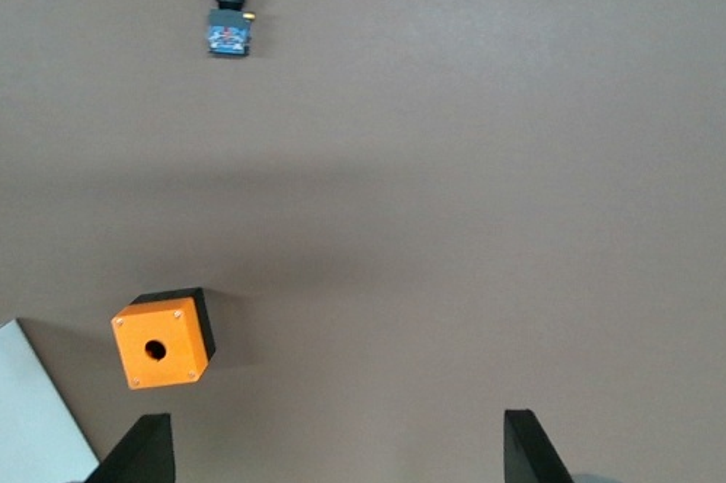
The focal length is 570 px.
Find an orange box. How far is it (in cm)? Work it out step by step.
Position in the image: (163, 335)
Opposite edges: (156, 292), (169, 385)
Apparent span = sqrt((169 - 156)^2 + (385 - 292)^2) = 94 px
True span ≈ 9.6 cm
Depth = focal length * true span / apparent span = 570 * 9.6 / 94 = 58.2 cm
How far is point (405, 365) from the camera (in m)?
0.624
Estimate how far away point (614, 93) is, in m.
0.551
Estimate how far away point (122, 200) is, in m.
0.585
